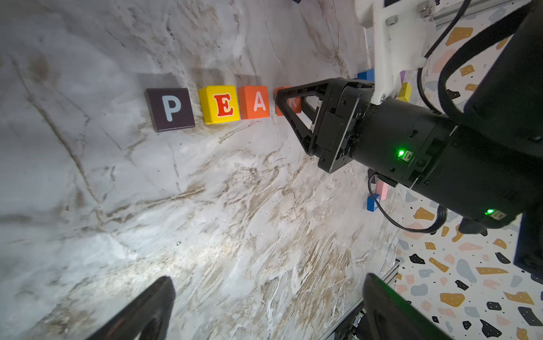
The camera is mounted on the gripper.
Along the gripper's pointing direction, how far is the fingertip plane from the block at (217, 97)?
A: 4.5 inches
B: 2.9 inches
A: 4.5 inches
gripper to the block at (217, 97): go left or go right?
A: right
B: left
B: left
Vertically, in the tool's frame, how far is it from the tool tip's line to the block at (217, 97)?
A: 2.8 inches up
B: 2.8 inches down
A: 2.8 inches up
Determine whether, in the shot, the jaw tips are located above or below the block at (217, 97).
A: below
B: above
A: below
